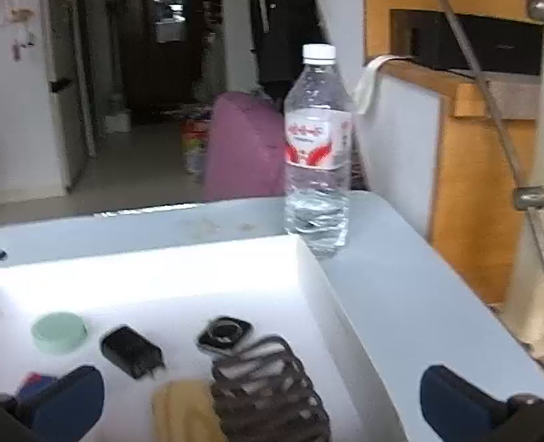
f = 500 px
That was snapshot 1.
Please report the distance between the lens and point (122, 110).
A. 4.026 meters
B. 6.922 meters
A

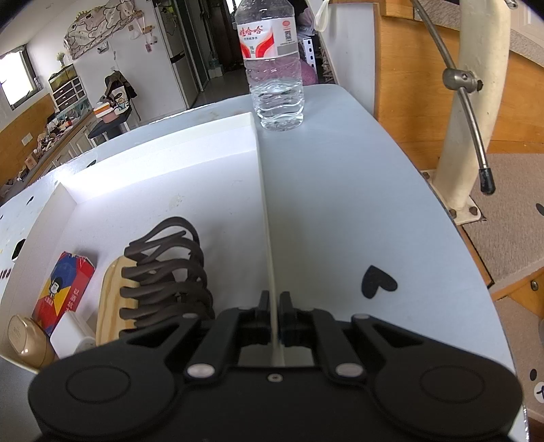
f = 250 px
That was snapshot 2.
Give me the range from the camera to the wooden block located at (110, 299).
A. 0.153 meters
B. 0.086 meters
A

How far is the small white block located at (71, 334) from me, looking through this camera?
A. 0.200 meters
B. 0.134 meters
B

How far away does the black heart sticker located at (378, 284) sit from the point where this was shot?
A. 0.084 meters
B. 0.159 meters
B

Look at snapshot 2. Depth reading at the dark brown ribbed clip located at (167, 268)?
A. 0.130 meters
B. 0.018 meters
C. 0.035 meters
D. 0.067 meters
A

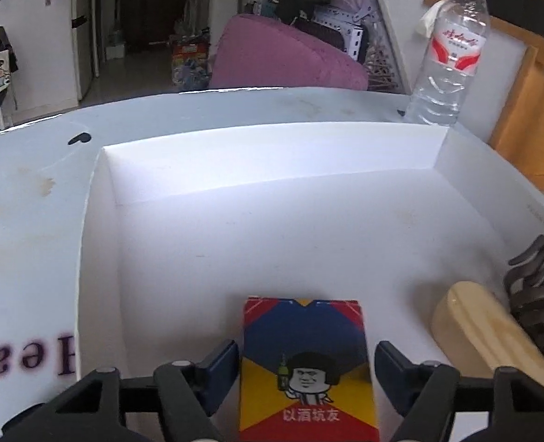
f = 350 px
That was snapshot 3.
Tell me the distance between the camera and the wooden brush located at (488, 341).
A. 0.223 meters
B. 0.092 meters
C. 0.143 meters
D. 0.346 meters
C

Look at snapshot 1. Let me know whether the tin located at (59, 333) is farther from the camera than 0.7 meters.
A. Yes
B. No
B

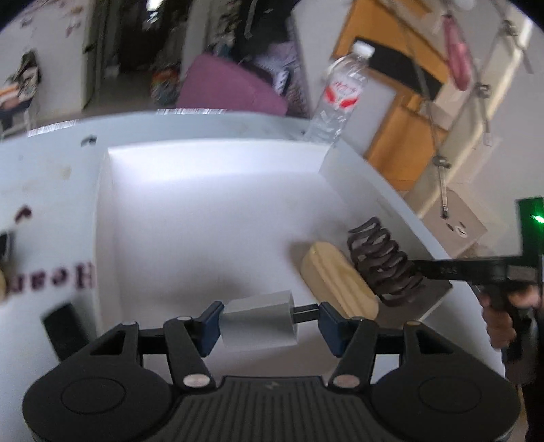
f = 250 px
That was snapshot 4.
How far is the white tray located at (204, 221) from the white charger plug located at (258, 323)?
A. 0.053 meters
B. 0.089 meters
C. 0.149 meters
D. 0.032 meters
C

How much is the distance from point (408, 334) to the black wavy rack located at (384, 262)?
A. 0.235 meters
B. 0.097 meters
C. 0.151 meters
C

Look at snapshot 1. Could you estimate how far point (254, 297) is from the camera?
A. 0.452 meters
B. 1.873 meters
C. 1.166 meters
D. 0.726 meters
A

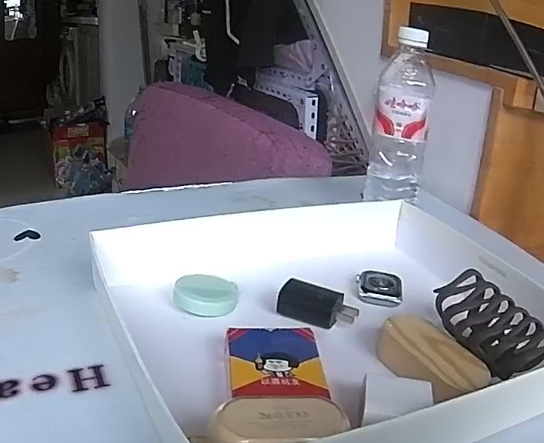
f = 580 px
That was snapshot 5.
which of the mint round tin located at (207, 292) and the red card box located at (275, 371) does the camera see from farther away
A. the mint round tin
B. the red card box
A

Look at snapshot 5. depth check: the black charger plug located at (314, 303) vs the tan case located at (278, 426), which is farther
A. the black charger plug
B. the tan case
A

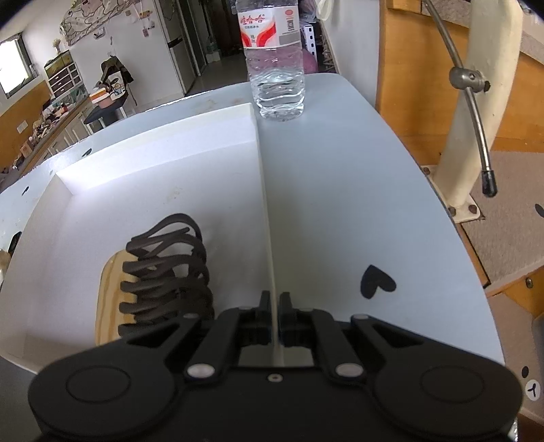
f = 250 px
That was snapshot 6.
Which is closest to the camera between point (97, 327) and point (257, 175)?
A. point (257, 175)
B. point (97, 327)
B

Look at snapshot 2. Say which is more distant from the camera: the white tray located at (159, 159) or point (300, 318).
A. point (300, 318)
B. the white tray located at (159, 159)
B

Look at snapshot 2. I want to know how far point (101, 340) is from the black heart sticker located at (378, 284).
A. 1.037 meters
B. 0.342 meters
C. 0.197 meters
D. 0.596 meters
C

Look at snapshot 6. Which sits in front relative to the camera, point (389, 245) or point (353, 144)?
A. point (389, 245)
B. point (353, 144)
A

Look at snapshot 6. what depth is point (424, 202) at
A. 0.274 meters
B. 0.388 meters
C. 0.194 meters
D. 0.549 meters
C

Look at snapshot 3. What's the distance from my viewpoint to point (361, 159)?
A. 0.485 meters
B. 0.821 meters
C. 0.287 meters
C

